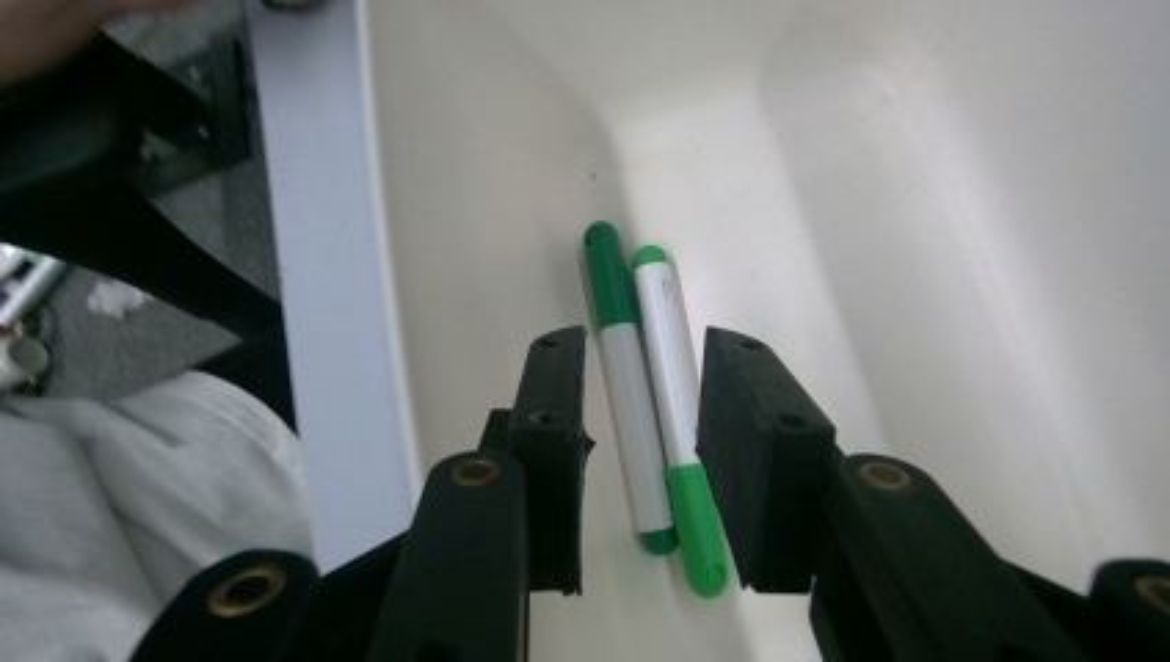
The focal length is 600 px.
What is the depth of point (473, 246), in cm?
16.5
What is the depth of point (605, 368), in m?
0.237
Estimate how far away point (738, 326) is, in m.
0.241
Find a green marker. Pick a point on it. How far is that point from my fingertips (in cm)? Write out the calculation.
Where the fingertips would meet: at (632, 366), depth ≈ 11.2 cm
Green marker: at (616, 307), depth ≈ 23.9 cm
Ahead = object depth - fingertip depth = 23.9 - 11.2 = 12.7 cm
Right of the fingertips ≈ 0.4 cm
Down from the fingertips ≈ -1.6 cm
Total distance = √(ahead² + right² + down²) = √(12.7² + 0.4² + (-1.6)²) = 12.8 cm
